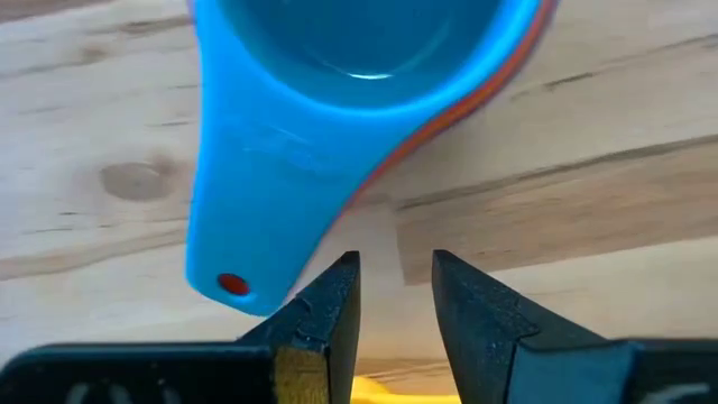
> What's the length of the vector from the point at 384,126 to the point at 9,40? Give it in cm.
16cm
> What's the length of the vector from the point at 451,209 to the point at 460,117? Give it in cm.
4cm
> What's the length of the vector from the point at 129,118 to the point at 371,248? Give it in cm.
11cm
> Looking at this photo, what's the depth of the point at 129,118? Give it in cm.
14cm
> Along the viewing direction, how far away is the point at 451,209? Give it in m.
0.15m
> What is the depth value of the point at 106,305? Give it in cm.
17cm
